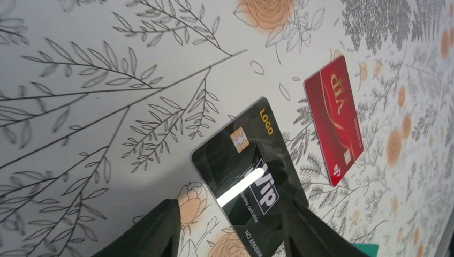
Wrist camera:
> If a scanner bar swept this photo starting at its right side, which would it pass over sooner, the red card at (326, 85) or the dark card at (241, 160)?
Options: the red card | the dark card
the red card
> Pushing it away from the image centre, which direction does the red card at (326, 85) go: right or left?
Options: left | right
right
